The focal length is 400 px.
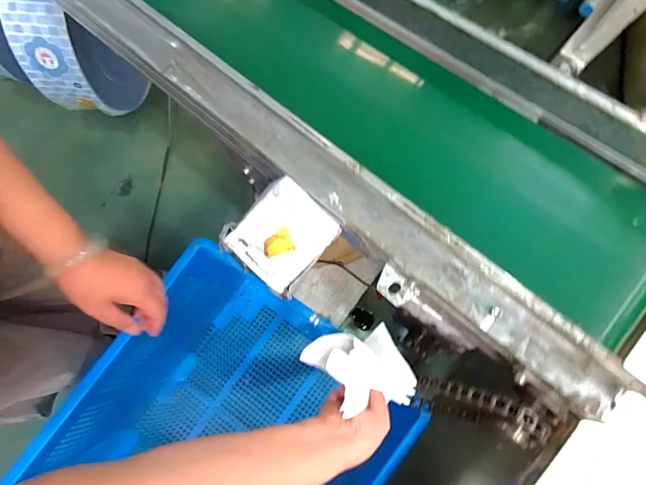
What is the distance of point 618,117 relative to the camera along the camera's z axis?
1.326 ft

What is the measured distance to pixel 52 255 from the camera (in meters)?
0.399

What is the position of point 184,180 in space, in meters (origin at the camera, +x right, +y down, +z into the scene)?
(-0.475, -0.214, 1.346)

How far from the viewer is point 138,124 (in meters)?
1.384

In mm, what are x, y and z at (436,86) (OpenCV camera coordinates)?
(143, -196, 499)

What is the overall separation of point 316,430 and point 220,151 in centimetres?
115.6

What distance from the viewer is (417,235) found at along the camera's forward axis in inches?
16.89

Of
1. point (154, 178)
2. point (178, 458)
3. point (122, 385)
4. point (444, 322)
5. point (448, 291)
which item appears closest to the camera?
point (178, 458)

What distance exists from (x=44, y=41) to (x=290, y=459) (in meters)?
1.144

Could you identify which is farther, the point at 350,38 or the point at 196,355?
the point at 196,355

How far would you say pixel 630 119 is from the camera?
400 mm

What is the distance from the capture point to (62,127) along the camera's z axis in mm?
1320

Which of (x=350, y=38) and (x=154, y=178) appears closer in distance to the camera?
(x=350, y=38)

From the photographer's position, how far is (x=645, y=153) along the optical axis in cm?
41.3

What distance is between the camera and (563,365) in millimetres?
386

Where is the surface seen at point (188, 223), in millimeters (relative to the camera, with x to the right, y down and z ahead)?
(-434, -60, 1273)

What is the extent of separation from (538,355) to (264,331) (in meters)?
0.960

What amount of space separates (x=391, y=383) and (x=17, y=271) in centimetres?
61.8

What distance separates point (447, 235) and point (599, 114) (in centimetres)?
21.3

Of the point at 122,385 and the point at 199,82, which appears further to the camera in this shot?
the point at 122,385

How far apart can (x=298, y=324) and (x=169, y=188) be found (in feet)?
2.061

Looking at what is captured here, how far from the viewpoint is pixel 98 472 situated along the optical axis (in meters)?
0.328

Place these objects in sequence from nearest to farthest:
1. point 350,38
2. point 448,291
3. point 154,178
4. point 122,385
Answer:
point 448,291 → point 350,38 → point 122,385 → point 154,178
